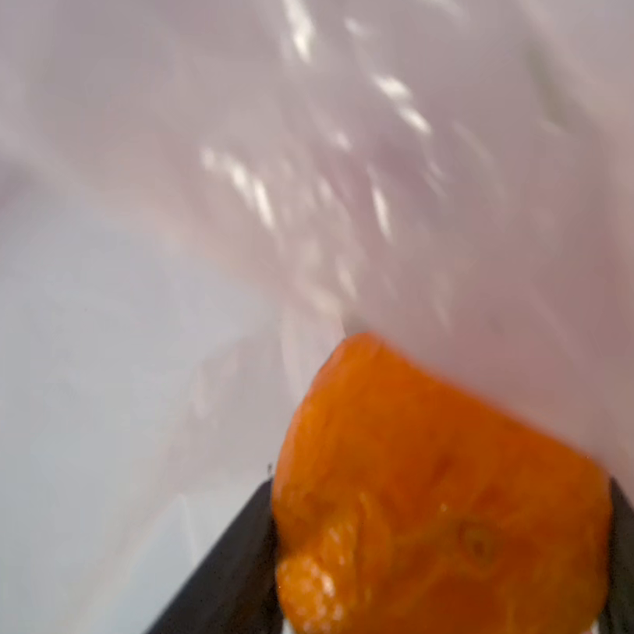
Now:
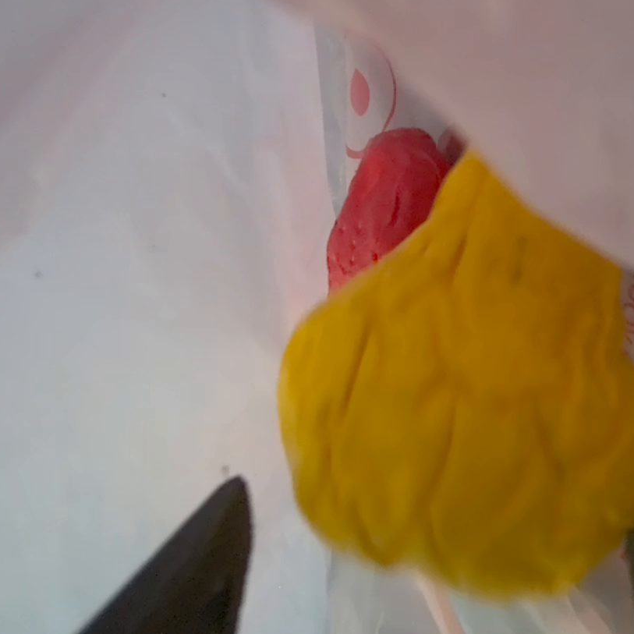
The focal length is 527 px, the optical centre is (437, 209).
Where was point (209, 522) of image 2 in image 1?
on the gripper
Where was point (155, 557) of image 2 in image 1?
on the gripper
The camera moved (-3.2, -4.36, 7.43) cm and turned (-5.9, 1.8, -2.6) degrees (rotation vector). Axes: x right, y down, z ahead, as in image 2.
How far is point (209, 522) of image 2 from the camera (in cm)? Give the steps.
Same point in image 1: it moves with the camera, so can't triangulate
Estimated depth ≈ 8.9 cm
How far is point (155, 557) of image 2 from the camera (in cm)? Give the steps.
Same point in image 1: it moves with the camera, so can't triangulate
Estimated depth ≈ 7.9 cm
